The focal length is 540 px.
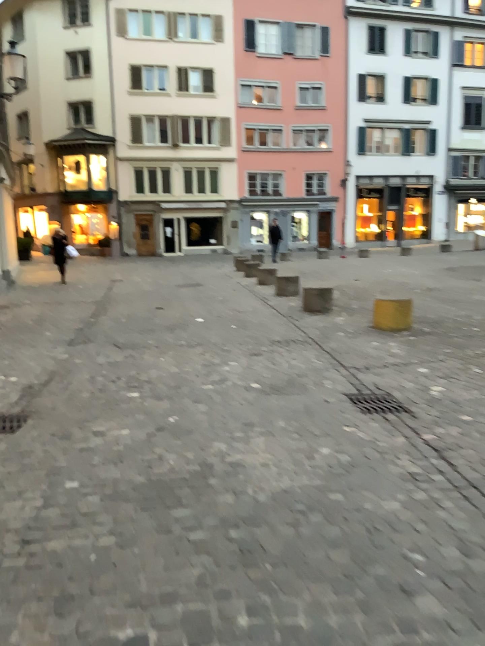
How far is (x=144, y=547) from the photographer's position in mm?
2307

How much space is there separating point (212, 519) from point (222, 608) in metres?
0.63

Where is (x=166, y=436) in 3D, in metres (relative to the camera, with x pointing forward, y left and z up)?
(3.63, 0.50, -0.81)

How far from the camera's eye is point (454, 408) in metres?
4.14

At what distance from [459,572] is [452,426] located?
70.7 inches

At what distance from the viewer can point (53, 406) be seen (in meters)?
4.47

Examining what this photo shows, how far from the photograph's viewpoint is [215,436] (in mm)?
3607

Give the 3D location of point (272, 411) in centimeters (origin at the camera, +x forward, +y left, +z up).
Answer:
(414, -24, -73)

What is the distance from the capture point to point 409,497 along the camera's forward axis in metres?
2.74

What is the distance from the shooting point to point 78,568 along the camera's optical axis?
2.19 m

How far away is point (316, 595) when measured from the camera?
1.96 m

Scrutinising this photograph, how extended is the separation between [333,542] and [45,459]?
1920 mm

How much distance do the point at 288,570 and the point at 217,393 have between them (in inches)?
100

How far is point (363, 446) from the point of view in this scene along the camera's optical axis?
11.2ft

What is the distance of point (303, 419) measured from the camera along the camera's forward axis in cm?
396

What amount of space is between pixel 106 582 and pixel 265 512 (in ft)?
2.66

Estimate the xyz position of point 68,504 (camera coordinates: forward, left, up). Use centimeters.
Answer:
(273, 88, -96)
